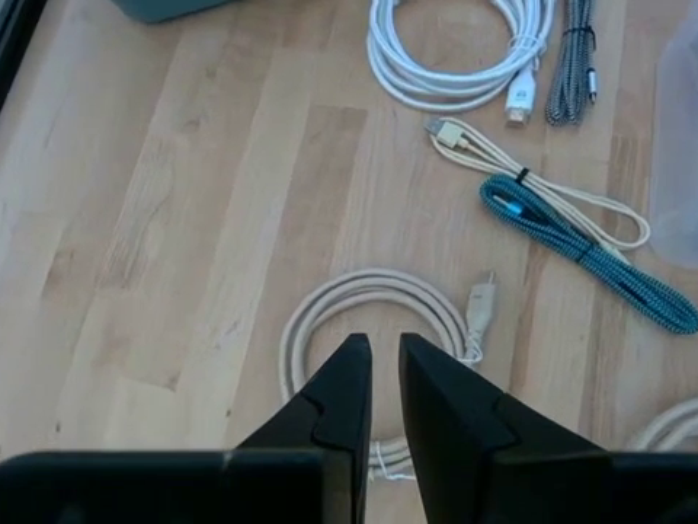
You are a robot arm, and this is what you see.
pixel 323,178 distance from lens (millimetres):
376
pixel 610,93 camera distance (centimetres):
36.3
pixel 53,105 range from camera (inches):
16.9
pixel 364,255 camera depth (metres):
0.356
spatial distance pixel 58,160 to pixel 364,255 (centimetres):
29.1
